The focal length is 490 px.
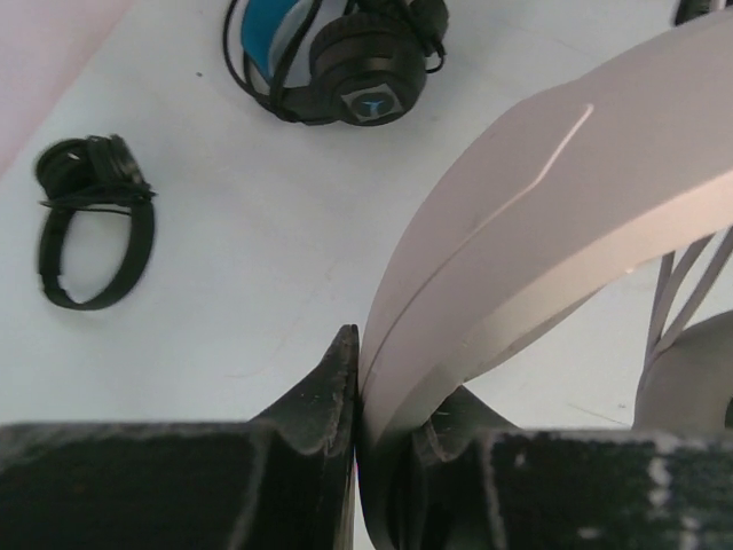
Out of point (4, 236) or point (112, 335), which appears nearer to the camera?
point (112, 335)

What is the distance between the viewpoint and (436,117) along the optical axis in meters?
0.461

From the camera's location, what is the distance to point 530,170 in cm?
7.6

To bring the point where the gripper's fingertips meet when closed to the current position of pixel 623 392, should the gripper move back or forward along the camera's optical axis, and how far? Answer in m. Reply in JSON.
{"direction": "forward", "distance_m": 0.239}

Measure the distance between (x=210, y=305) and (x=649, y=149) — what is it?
47.8cm

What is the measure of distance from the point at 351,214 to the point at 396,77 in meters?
0.133

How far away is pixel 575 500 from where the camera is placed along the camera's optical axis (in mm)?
31

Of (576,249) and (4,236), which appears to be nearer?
(576,249)

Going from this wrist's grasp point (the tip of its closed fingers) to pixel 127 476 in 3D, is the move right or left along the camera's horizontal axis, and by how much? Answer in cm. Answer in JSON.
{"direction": "left", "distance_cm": 2.1}

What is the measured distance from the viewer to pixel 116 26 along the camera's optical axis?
578 mm

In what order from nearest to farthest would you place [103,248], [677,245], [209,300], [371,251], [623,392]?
[677,245], [623,392], [371,251], [209,300], [103,248]

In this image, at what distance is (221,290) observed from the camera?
0.496 metres

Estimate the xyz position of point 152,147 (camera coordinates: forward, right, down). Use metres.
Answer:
(0.541, -0.229, -0.138)

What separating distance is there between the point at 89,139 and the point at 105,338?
201mm

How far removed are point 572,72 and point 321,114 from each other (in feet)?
0.752

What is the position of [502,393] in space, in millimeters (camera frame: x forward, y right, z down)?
(414, 116, 101)

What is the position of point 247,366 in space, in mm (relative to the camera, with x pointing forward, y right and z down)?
(478, -113, 87)

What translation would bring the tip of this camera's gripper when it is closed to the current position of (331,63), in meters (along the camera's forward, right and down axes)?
(0.243, -0.033, -0.186)

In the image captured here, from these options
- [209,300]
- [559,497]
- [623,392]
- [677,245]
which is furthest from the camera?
[209,300]

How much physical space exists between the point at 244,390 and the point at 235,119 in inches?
10.83

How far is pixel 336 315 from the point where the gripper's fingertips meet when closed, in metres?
0.314

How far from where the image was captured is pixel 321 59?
399 mm

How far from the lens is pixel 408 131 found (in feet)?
1.530

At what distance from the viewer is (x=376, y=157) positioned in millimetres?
471

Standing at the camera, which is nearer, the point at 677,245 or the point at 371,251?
the point at 677,245

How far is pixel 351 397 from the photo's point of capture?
3.64 inches

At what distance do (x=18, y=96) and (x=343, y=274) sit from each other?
16.51 inches
